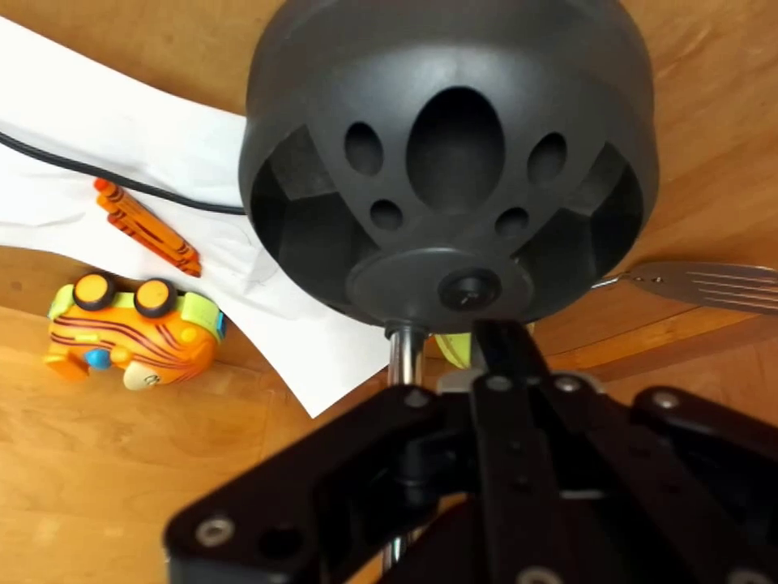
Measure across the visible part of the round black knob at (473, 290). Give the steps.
Actual span ≈ 2.2 cm
Opposite edges: (440, 297), (500, 285)
Apparent span = sqrt((500 - 440)^2 + (297 - 285)^2) = 61 px
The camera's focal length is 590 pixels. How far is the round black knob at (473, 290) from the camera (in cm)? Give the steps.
Distance from the camera = focal length * actual span / apparent span = 590 * 2.2 / 61 = 21.3 cm
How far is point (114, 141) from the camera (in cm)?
28.2
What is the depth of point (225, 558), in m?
0.081
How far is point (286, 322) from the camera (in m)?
0.446
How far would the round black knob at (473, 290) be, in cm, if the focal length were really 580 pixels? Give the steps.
Distance from the camera = focal length * actual span / apparent span = 580 * 2.2 / 61 = 20.9 cm
